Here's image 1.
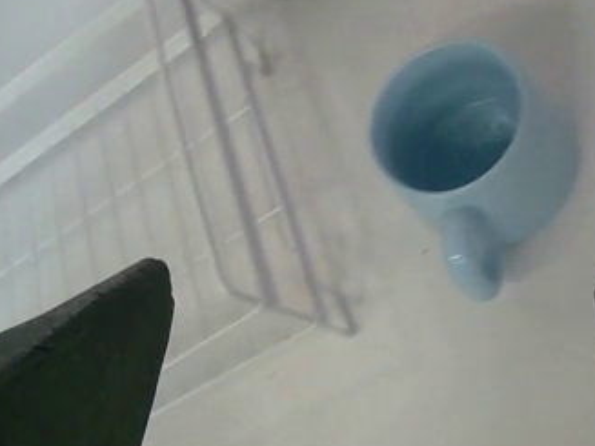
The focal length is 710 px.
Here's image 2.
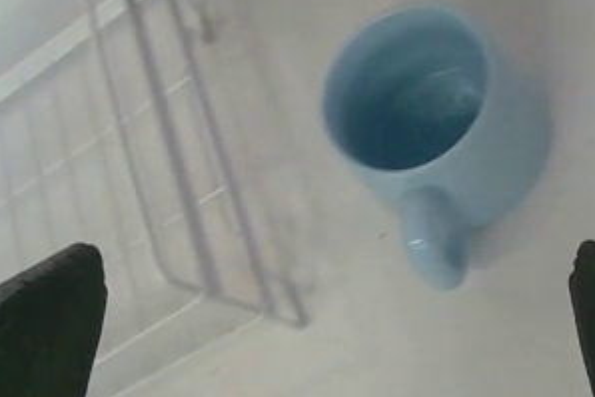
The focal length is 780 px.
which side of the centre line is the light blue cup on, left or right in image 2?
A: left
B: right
B
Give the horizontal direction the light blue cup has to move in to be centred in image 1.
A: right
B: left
B
